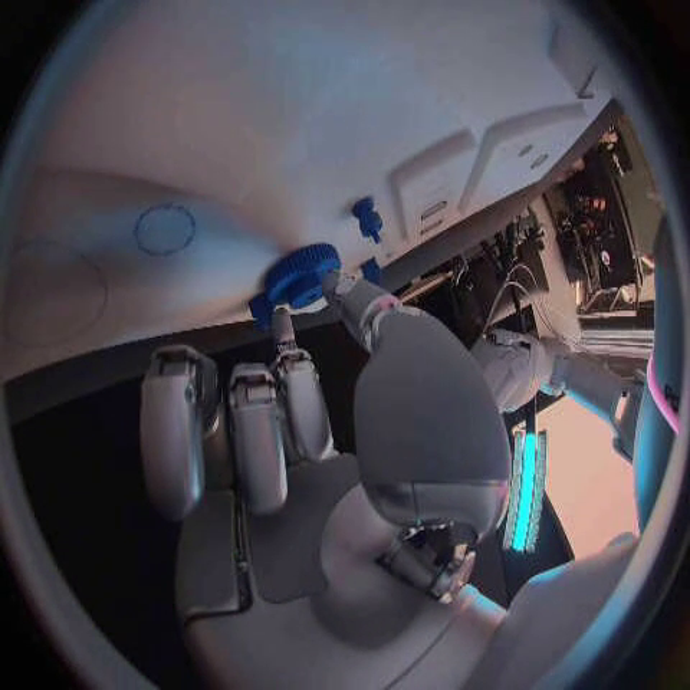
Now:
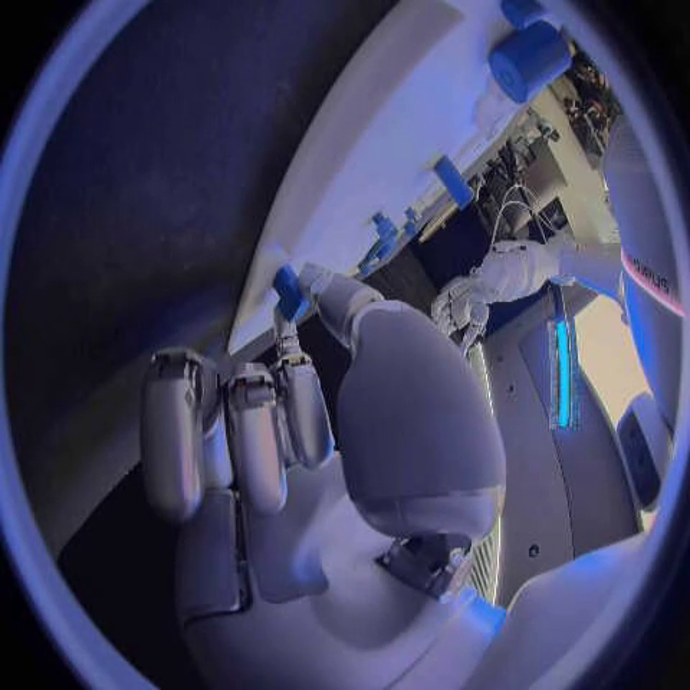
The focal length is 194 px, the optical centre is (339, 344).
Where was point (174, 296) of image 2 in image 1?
moved
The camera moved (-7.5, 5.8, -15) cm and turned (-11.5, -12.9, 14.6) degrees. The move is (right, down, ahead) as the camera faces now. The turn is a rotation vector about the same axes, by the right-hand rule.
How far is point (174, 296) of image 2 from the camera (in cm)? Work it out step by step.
In image 1: it moved, so can't triangulate
Depth ≈ 6.9 cm
